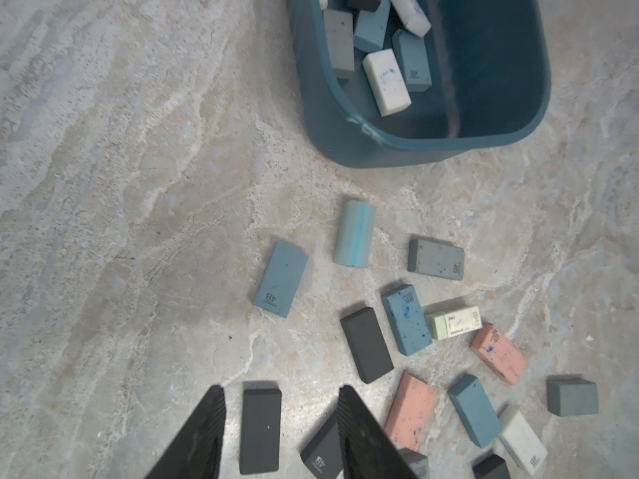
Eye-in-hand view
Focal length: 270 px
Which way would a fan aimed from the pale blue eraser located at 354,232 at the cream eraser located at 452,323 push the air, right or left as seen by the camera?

right

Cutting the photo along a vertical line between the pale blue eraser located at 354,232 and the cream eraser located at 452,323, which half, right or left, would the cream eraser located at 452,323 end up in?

right

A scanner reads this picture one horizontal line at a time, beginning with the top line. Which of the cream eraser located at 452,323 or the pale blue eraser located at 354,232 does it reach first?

the pale blue eraser

